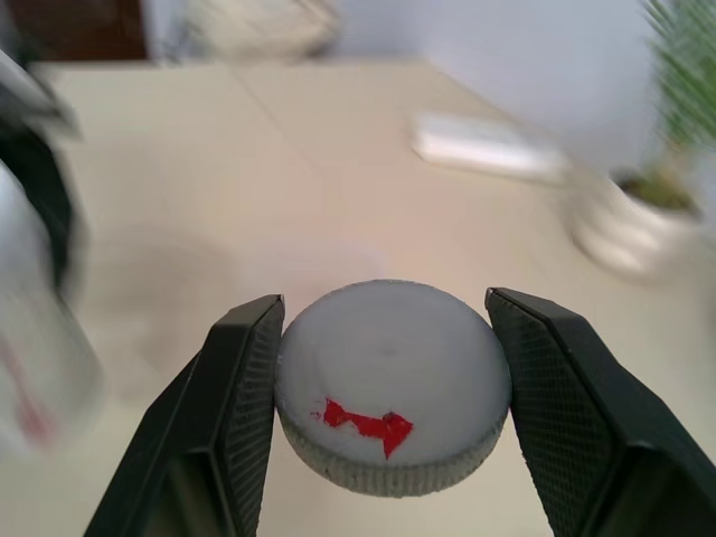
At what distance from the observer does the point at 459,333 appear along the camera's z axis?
9.0 centimetres

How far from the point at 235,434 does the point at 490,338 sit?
0.05 metres

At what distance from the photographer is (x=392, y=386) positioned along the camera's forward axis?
3.14 inches

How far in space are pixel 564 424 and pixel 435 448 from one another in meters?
0.02

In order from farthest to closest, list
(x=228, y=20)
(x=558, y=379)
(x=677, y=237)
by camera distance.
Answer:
(x=228, y=20) > (x=677, y=237) > (x=558, y=379)

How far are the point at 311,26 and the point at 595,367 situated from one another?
1.14m

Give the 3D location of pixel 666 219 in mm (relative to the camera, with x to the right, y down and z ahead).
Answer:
(292, -44, 404)

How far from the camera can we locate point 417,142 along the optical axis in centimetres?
56.3

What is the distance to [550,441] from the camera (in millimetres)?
70

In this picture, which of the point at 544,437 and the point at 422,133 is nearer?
the point at 544,437

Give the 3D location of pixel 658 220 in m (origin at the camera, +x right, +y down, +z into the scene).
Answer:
(0.286, -0.044, 0.406)

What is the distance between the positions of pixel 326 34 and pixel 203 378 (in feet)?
3.69

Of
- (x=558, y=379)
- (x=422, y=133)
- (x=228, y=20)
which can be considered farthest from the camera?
(x=228, y=20)

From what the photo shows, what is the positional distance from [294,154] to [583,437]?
0.48 m

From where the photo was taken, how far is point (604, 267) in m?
0.45

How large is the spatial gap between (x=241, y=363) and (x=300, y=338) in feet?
0.08

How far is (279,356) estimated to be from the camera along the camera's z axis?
0.291ft

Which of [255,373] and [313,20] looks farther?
[313,20]

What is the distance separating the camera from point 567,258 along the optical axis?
1.482ft

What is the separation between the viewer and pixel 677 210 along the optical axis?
417 millimetres

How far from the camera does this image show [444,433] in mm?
74

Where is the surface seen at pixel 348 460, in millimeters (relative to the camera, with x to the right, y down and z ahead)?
(0, 31, 71)

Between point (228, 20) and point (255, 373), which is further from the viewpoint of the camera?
point (228, 20)
